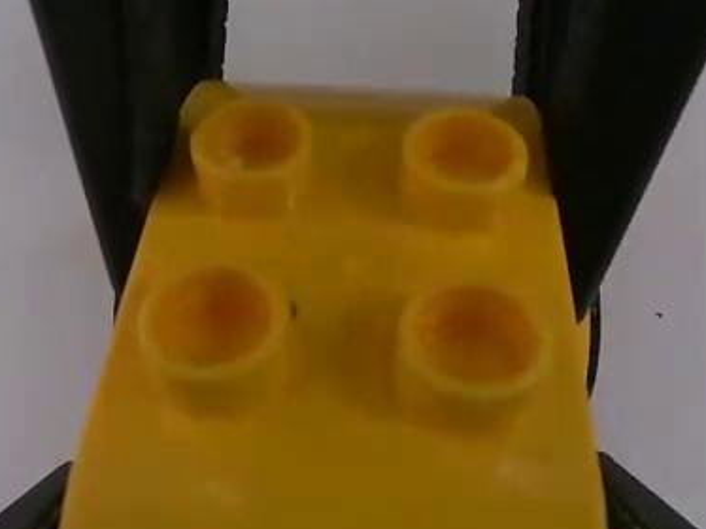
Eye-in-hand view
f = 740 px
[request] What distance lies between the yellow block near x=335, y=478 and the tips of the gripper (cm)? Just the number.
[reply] 4.8
